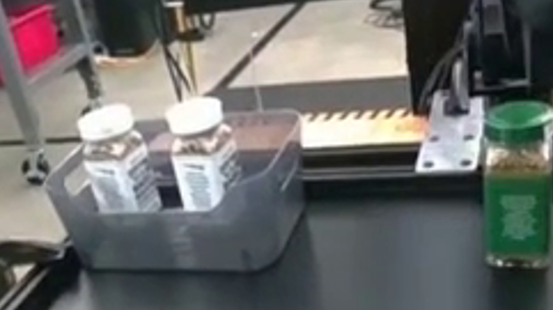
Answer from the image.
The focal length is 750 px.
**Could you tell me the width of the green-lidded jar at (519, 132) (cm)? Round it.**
4 cm

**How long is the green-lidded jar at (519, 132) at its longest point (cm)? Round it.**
11 cm

